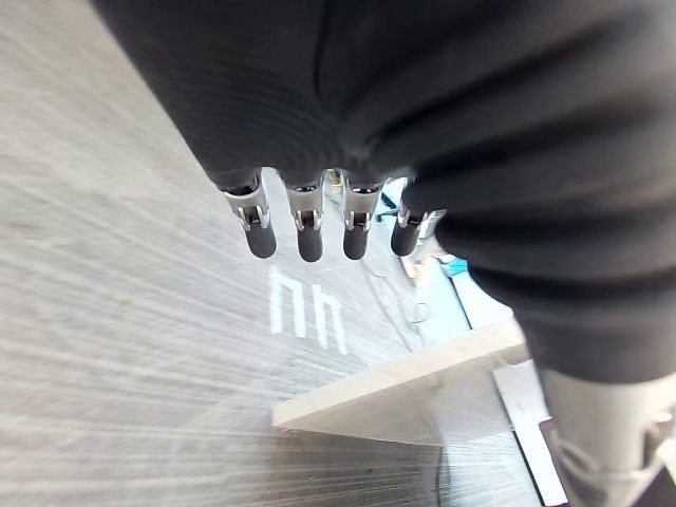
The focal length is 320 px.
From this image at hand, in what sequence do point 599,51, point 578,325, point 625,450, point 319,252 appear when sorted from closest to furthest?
point 599,51 → point 578,325 → point 625,450 → point 319,252

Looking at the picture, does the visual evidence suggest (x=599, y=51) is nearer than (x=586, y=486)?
Yes

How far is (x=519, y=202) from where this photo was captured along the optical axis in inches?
2.39

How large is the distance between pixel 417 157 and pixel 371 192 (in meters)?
0.07

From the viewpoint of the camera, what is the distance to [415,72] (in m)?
0.05

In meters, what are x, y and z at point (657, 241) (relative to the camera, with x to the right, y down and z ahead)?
(0.056, -0.004, 0.057)

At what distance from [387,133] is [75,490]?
6.33 inches

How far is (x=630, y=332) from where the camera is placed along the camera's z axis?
0.07m

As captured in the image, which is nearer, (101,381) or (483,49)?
(483,49)

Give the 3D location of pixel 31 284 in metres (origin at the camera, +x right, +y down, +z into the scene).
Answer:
(-0.127, 0.009, 0.129)

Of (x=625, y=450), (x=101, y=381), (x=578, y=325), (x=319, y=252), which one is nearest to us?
(x=578, y=325)

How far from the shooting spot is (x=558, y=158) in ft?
0.17

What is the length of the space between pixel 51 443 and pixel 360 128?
15.3cm

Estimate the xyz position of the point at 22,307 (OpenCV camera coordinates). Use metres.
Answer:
(-0.126, 0.018, 0.124)

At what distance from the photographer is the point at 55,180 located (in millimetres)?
153

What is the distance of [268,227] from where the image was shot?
6.62 inches

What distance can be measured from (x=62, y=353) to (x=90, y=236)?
0.06m

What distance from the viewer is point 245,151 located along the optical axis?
84mm

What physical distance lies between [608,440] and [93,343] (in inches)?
8.18

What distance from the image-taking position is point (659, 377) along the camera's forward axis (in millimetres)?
81

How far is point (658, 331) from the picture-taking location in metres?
0.07

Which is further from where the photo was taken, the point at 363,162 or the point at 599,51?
the point at 363,162
